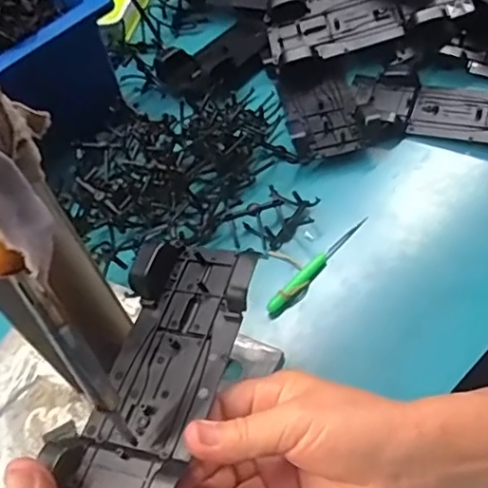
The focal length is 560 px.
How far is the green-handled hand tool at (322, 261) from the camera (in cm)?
44.0
